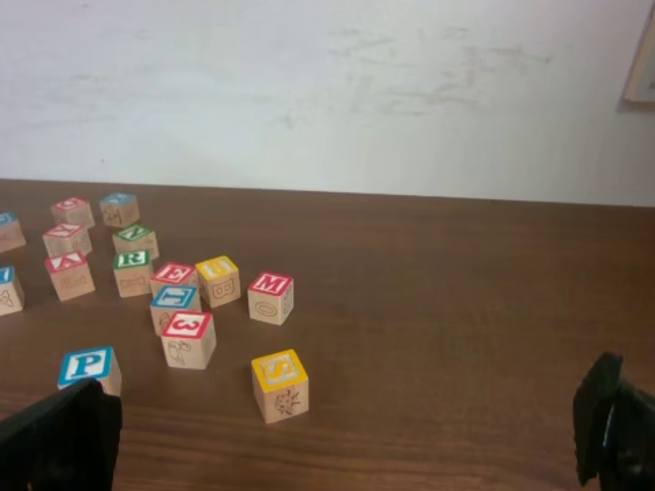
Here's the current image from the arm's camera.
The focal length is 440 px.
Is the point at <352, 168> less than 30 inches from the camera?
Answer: Yes
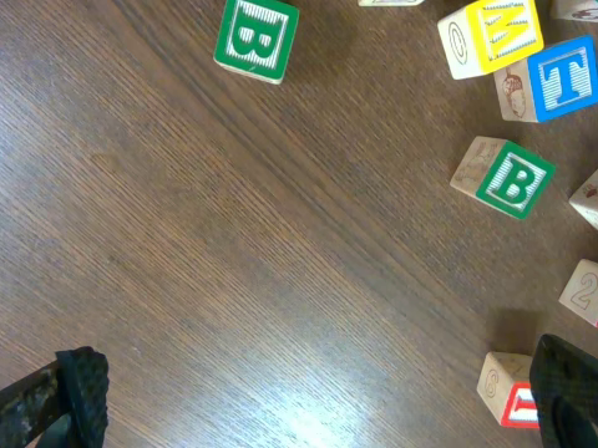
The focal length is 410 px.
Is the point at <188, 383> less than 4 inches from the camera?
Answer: No
